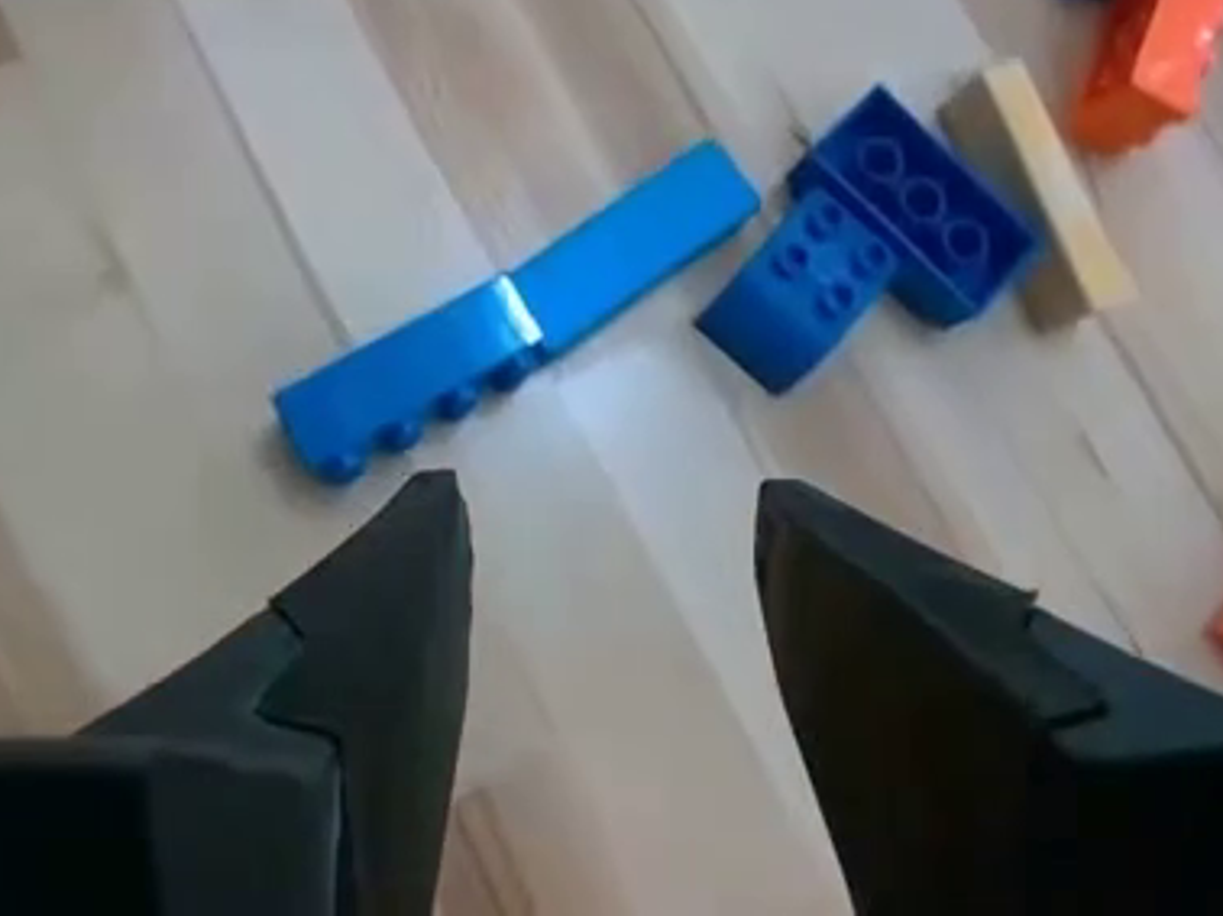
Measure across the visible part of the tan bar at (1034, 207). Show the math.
Physical span ≈ 7.5 cm
Endpoints: (970, 79), (1089, 316)
Span in pixels = √((1089 − 970)² + (316 − 79)²) = 265 px
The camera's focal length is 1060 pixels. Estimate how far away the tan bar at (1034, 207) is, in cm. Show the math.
Distance from the camera = focal length × physical span / span in pixels = 1060 × 7.5 / 265 = 30.0 cm
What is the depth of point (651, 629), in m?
0.275
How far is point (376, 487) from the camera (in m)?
0.273
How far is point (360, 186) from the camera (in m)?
0.291
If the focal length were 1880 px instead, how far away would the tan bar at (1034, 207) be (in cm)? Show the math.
Distance from the camera = focal length × physical span / span in pixels = 1880 × 7.5 / 265 = 53.2 cm
